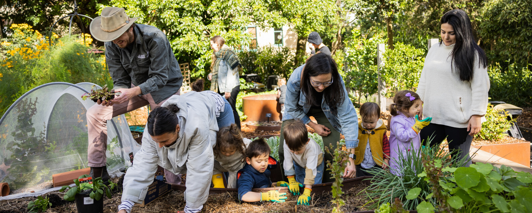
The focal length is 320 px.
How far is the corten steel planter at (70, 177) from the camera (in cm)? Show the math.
Edges: (52, 179), (90, 172)
True size: about 36.1 cm
Size in pixels = sqrt((90 - 52)^2 + (179 - 172)^2) = 39 px
Depth = focal length * true size / size in pixels = 320 * 36.1 / 39 = 296.2 cm
